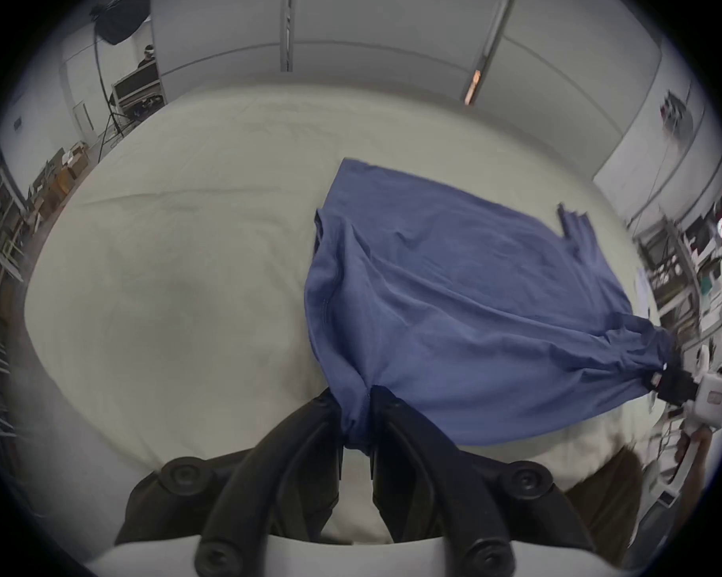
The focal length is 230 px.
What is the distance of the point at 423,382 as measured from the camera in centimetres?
15.7

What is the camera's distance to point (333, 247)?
7.95 inches

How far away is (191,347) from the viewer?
0.534ft

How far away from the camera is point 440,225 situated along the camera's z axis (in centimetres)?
23.5

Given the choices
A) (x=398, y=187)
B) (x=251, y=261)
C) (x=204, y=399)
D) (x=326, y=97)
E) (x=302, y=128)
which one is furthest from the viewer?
(x=326, y=97)

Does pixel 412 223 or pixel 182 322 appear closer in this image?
pixel 182 322

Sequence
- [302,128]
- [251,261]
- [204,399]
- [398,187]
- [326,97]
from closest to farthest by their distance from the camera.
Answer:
[204,399] → [251,261] → [398,187] → [302,128] → [326,97]

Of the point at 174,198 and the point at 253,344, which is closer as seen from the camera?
the point at 253,344

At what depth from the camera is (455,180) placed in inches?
11.90

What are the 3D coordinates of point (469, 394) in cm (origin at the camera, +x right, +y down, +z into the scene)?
(8.8, 8.5, 15.6)

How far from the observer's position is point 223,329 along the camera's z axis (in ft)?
0.576

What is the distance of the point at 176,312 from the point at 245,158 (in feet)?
0.794

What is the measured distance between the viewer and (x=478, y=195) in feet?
0.970

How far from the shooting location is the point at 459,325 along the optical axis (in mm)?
179

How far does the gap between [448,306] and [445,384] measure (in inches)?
2.65

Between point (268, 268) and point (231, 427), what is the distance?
0.150m

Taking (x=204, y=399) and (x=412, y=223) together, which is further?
(x=412, y=223)

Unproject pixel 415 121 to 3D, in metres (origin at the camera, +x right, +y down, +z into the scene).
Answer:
(0.120, -0.364, 0.394)

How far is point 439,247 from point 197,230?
27.4 cm

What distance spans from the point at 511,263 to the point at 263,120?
0.485 metres

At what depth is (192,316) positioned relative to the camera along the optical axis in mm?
175

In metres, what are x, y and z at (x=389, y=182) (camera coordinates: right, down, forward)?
(0.035, -0.132, 0.258)

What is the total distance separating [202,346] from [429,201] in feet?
0.940
